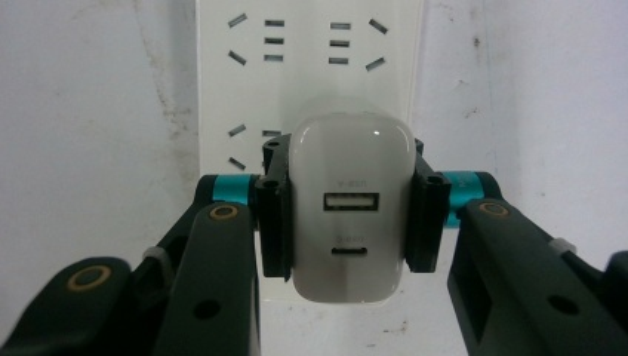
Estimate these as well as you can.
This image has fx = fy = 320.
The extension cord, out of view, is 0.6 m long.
Query: Estimate the distance from the camera to the white two-port charger plug at (350, 200). [inches] Number only.
Result: 3.6
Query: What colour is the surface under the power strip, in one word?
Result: White
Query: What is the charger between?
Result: The white charger is between the two black gripper jaws.
Query: Between pixel (326, 68) and pixel (299, 267), how far is it, in inches? Number only.
Result: 2.9
Query: What's the depth to pixel (596, 57), in inches? Number only.
Result: 5.7
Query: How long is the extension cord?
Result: 0.6 m
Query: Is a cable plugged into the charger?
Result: No, none is.
Query: Check whether the distance from the camera to pixel (283, 27) exceeds 3.1 in. Yes or no?
Result: yes
